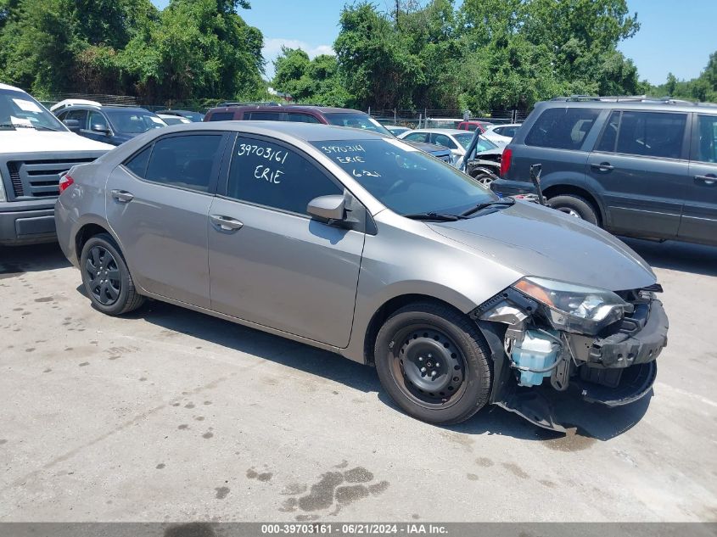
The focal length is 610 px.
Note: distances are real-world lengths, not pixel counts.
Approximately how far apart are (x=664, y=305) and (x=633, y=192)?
1.83m

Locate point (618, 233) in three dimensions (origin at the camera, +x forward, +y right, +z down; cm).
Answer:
(771, 327, -44)

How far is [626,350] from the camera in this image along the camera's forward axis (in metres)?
3.35

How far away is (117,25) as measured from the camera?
113ft

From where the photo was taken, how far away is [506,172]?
27.1 feet

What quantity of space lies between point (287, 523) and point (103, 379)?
2.03m

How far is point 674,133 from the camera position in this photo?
7203 mm

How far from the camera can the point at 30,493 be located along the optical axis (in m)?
3.00

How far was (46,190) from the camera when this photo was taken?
21.6 ft

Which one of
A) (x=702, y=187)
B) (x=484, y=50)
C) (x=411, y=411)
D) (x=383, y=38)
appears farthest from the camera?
(x=484, y=50)

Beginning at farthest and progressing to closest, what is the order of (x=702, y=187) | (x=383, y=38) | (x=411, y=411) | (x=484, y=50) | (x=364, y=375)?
(x=484, y=50), (x=383, y=38), (x=702, y=187), (x=364, y=375), (x=411, y=411)

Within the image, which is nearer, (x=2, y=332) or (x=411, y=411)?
(x=411, y=411)

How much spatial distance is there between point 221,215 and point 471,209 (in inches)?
68.9

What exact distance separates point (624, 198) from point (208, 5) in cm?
2863

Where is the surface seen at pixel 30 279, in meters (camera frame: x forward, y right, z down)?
(6.50, -3.47, 0.12)

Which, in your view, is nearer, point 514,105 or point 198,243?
point 198,243

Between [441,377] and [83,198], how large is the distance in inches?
138

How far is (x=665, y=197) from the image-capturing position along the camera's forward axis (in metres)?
7.19

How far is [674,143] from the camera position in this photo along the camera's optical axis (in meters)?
7.19

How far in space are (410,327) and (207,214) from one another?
1.76 metres

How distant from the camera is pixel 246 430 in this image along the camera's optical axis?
360 centimetres

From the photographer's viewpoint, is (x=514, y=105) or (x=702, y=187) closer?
(x=702, y=187)

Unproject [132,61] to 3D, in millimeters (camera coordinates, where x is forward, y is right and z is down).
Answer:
(30188, -11091, -10174)
